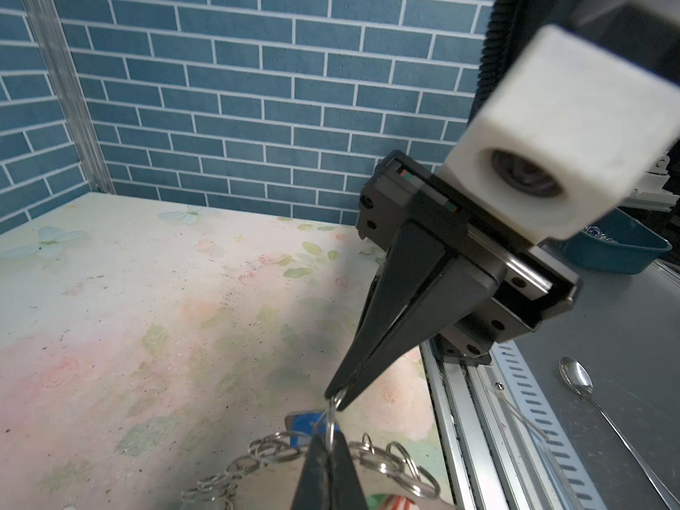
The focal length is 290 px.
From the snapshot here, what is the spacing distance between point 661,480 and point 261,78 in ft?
2.541

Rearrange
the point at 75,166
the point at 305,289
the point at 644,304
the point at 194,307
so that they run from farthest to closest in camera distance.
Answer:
1. the point at 75,166
2. the point at 644,304
3. the point at 305,289
4. the point at 194,307

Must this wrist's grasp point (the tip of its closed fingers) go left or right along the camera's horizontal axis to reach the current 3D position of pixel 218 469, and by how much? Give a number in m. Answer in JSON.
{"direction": "left", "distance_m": 0.101}

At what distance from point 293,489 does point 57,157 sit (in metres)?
0.789

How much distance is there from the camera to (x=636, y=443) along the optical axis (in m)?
0.310

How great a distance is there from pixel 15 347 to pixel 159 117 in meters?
0.499

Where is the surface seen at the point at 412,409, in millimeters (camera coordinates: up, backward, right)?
(-160, -307, 79)

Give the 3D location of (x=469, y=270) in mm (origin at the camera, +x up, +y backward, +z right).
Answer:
(-7, -122, 53)

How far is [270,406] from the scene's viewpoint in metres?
0.286

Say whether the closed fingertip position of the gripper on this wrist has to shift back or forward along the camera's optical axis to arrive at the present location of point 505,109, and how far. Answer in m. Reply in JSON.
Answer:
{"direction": "back", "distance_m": 0.027}

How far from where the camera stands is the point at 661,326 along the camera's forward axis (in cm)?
49.0

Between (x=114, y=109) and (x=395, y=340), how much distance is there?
2.606 ft

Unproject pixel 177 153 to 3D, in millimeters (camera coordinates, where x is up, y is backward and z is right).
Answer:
(217, -666, -380)

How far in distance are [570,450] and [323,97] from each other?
0.634m

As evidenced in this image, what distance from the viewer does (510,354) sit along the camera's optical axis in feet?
1.286

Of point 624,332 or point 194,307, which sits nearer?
point 194,307

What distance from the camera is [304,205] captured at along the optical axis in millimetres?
709

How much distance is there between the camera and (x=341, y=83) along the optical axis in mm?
588

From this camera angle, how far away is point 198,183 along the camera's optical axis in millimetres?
697

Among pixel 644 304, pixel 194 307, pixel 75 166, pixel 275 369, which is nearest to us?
pixel 275 369

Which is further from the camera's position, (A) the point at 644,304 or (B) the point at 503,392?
(A) the point at 644,304

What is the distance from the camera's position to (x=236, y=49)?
0.568m

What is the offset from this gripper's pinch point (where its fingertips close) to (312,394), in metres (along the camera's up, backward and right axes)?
(-0.086, -0.215, -0.026)

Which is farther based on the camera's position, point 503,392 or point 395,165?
point 503,392

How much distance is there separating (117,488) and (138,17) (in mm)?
706

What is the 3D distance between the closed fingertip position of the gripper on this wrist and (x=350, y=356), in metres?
0.038

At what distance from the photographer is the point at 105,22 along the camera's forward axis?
0.555m
